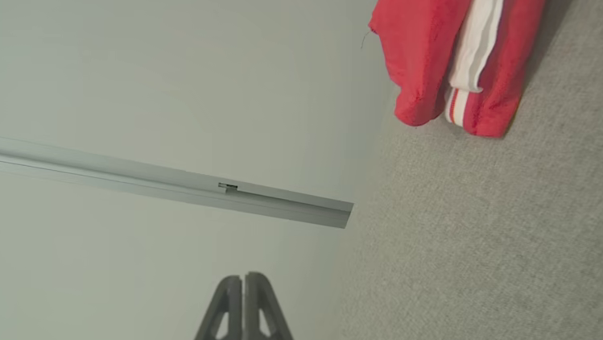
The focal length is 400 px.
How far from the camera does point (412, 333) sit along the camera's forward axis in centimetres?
25.4

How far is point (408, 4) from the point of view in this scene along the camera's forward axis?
11.39 inches

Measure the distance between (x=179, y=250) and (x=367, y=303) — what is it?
0.508 meters

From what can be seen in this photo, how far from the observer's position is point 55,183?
676 mm

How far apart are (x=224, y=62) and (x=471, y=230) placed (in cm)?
51.5

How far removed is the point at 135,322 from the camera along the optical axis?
2.534 ft

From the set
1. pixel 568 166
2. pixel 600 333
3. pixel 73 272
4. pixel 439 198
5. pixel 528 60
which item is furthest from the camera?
pixel 73 272

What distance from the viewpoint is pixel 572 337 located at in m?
0.160

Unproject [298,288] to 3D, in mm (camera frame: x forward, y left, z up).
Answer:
(796, 6, -239)

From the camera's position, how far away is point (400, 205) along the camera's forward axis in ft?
1.064

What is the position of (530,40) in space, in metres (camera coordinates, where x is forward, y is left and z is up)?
(0.221, -0.108, 0.060)

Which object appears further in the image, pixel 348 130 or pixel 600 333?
pixel 348 130

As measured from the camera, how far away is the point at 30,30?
0.598 m

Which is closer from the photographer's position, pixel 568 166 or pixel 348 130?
pixel 568 166

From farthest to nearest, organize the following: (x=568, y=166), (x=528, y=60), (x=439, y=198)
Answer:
(x=439, y=198)
(x=528, y=60)
(x=568, y=166)

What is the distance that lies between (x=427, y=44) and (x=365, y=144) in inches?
18.75

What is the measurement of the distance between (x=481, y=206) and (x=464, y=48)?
8.4cm

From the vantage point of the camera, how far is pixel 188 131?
0.676m

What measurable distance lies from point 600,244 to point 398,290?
5.67 inches

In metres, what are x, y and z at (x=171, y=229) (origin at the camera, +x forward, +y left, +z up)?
(0.730, 0.250, -0.110)

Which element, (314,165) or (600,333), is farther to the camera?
(314,165)

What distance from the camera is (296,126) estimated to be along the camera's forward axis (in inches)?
27.55
